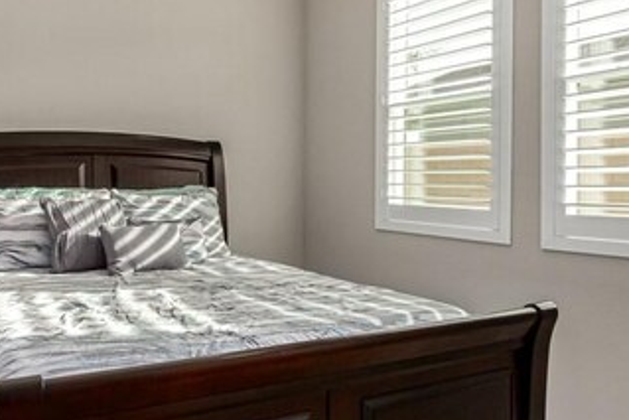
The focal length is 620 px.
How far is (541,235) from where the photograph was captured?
9.50ft

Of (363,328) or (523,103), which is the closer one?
(363,328)

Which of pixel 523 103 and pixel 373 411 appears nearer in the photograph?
pixel 373 411

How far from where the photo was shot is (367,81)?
391 cm

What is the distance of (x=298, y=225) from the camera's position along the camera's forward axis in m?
4.53

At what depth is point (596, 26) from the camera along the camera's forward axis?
2.67 m

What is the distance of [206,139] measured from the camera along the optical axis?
13.3 feet

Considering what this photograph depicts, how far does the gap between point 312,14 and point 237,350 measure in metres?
3.32

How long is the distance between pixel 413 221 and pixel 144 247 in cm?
155

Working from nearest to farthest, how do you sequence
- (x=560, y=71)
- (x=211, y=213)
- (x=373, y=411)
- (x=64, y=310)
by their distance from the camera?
(x=373, y=411), (x=64, y=310), (x=560, y=71), (x=211, y=213)

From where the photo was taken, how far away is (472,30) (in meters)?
3.20

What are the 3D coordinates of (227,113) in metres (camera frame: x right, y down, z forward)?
(-0.60, -0.66, 4.15)

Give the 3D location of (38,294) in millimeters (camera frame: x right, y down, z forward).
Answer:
(-1035, 316, 2232)

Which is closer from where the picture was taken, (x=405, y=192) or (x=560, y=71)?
(x=560, y=71)

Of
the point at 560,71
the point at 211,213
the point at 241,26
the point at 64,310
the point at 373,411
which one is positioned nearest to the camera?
the point at 373,411

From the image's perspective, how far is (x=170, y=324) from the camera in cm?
182

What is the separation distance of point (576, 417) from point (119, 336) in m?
2.08

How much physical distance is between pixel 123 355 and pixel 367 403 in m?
0.64

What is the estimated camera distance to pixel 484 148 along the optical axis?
10.4 ft

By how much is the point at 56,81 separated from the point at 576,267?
2867 millimetres

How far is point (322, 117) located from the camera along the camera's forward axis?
170 inches

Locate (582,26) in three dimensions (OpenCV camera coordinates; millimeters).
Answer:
(1115, -781, 2714)

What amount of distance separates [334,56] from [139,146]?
58.0 inches
